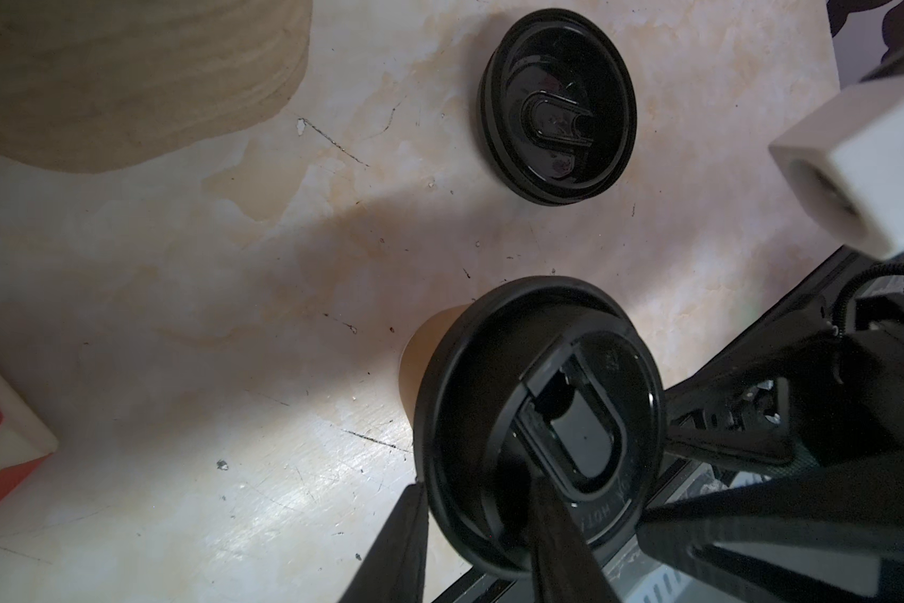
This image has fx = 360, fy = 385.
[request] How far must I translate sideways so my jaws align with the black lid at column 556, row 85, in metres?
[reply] right by 0.047 metres
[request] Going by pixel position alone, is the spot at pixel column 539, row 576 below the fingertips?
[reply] yes
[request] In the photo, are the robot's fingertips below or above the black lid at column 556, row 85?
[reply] below
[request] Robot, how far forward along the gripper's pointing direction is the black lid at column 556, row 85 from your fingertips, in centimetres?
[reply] approx. 17.3 centimetres
